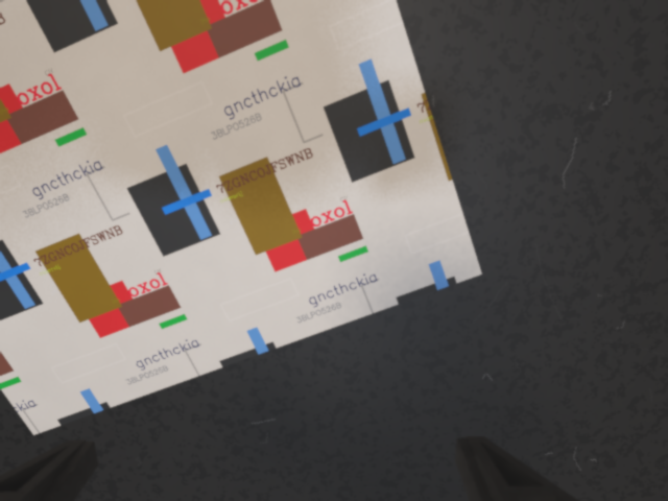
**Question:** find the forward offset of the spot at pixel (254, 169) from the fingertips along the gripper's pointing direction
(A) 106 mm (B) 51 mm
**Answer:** A

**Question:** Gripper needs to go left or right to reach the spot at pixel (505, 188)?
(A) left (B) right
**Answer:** B

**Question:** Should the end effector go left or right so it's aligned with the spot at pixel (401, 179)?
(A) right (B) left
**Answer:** A

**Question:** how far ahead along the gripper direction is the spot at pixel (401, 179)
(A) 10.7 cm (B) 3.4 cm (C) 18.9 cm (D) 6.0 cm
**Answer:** A

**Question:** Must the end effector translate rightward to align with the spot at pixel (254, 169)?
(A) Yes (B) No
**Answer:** B

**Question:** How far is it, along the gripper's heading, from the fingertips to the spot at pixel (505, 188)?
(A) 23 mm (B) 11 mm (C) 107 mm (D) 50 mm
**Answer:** C

